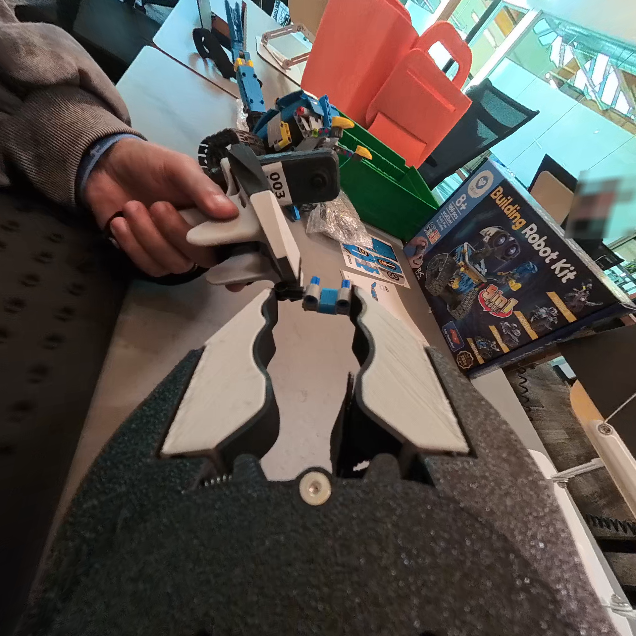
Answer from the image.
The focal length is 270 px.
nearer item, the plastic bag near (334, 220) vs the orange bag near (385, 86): The plastic bag
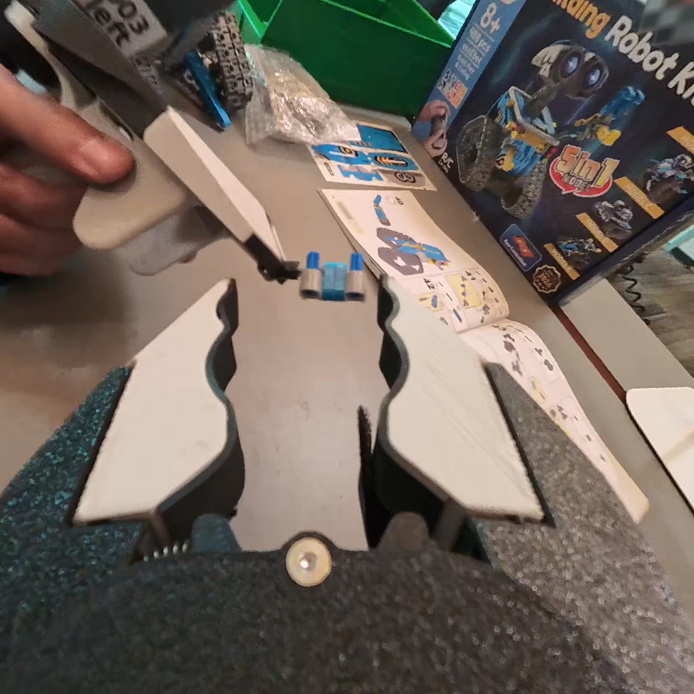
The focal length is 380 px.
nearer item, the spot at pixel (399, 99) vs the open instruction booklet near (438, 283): The open instruction booklet near (438, 283)
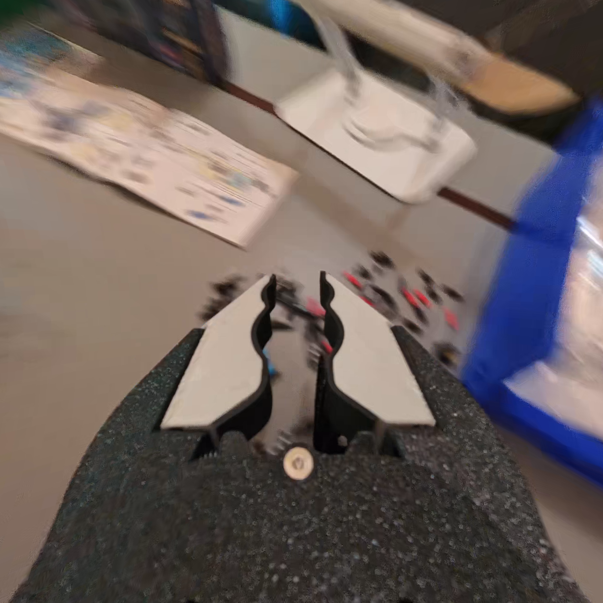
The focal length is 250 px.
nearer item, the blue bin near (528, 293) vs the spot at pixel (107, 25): The blue bin near (528, 293)
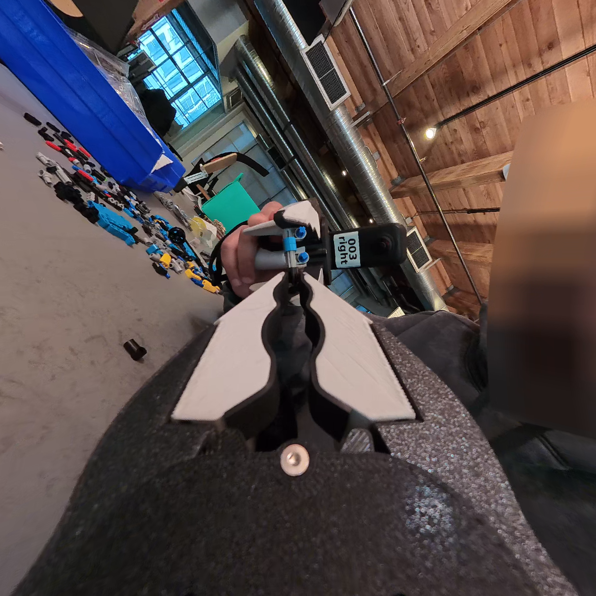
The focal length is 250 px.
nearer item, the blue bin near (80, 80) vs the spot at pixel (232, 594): The spot at pixel (232, 594)
